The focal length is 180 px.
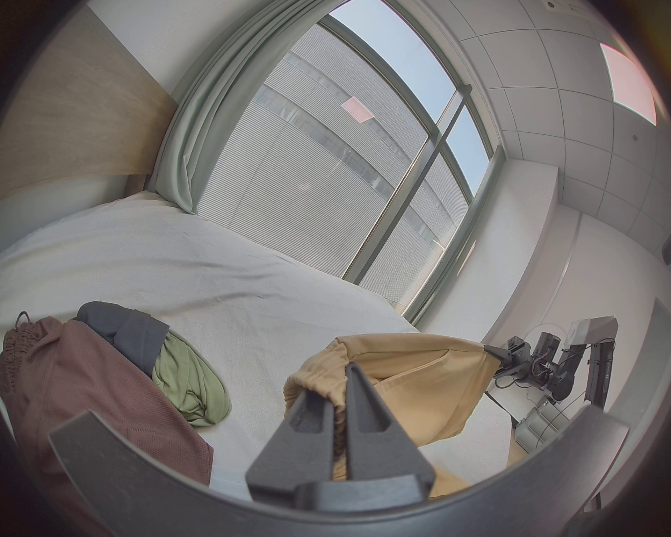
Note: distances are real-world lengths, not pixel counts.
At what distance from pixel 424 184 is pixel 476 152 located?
115.5 centimetres

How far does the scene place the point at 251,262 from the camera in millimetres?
740

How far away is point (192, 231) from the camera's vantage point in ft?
2.063

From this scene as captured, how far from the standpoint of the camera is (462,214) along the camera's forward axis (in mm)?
1935

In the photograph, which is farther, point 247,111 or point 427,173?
point 427,173

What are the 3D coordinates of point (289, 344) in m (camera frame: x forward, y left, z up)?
(0.429, 0.114, -0.192)

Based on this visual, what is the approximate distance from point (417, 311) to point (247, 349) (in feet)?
6.692

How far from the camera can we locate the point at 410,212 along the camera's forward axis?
155.5 cm

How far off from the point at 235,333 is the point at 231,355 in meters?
0.064

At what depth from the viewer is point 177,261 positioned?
16.33 inches

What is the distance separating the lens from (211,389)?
196 mm

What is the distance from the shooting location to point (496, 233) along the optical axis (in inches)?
65.83

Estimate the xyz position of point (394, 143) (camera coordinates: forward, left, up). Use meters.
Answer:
(1.304, -0.499, 1.060)

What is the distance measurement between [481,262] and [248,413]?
7.857ft

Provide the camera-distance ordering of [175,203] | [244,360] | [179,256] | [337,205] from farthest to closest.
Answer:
[337,205] → [175,203] → [179,256] → [244,360]

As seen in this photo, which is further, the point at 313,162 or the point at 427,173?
the point at 427,173

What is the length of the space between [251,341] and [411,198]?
1566 millimetres

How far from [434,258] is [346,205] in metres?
1.322

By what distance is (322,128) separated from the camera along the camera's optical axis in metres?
1.044

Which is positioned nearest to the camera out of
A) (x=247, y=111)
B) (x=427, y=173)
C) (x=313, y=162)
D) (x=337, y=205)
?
(x=247, y=111)

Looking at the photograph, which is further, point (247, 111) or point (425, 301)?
point (425, 301)

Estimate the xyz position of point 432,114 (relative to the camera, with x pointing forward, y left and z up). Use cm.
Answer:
(131.4, -97.1, 153.1)

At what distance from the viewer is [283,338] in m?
0.438
